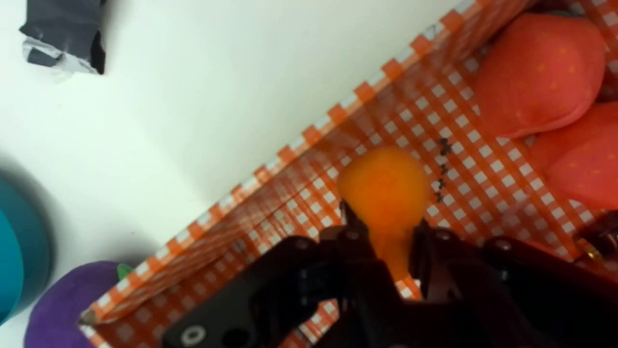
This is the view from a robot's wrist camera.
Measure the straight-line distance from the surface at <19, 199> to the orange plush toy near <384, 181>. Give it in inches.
Roughly 9.0 in in a straight line.

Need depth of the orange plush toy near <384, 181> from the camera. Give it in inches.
The depth is 6.0 in.

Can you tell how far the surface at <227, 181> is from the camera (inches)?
The depth is 8.7 in.

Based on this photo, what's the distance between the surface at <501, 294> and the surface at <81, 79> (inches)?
Approximately 9.8 in.

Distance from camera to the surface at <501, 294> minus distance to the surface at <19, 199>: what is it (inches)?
Close to -5.3 in.

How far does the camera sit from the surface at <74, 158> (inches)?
It's roughly 9.0 in from the lens.

